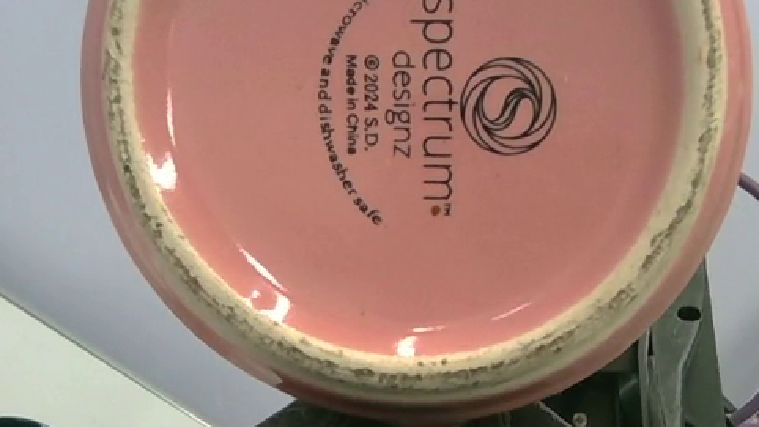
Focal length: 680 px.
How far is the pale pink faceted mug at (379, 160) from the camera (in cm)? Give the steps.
Real span ≈ 7.9 cm
Opposite edges: (92, 160), (740, 160)
Span in the image = 740 - 92 = 648 px
Depth = focal length · real span / span in the image = 680 · 7.9 / 648 = 8.3 cm
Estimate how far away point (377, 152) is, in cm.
8.4
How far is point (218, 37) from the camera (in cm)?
8.3
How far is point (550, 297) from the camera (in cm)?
8.4
